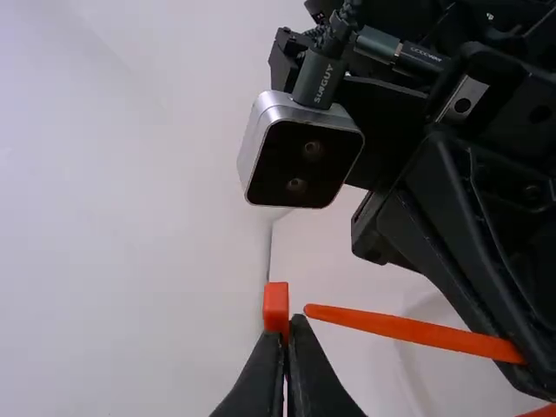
The z-distance from the camera to the spot at column 164, row 152 is 0.79 metres.
The distance from the camera to the spot at column 111, row 200 is 0.57 metres.
Straight-line distance, the spot at column 433, row 148 to the spot at column 111, row 200: 0.56 metres.
The spot at column 68, row 162 is at a depth of 0.53 metres.
Of the spot at column 433, row 148 and the spot at column 426, row 65, the camera is farther from the spot at column 426, row 65.
The distance separating the spot at column 426, row 65 and the spot at column 164, row 152 is roughly 0.72 metres.
